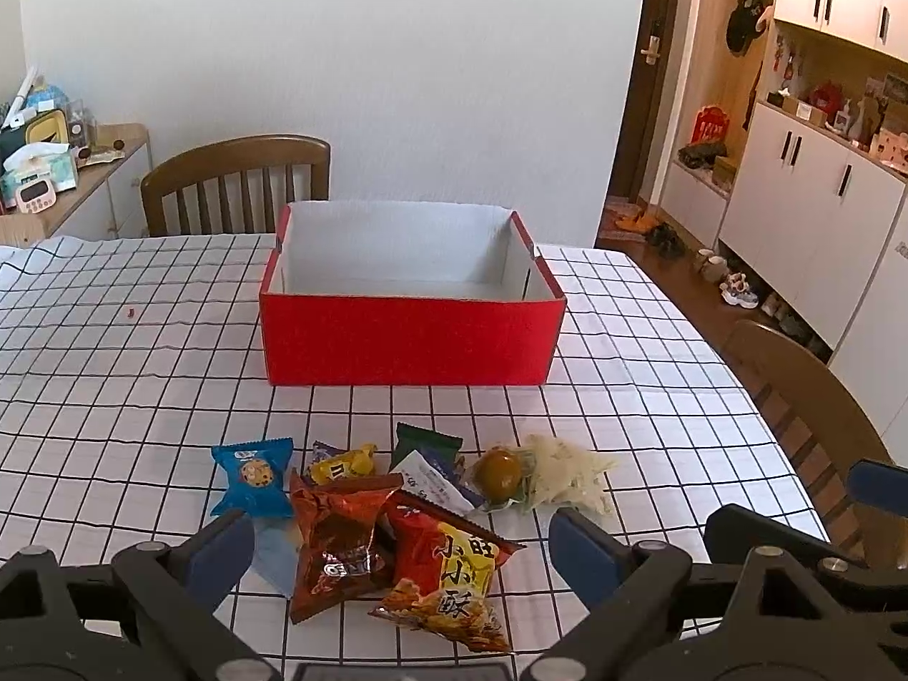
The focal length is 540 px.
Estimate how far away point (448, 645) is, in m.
0.334
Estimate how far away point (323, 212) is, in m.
0.613
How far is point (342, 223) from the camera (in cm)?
62.3
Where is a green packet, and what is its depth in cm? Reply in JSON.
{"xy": [409, 438], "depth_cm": 42.5}
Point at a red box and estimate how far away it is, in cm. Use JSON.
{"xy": [413, 319], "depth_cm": 47.1}
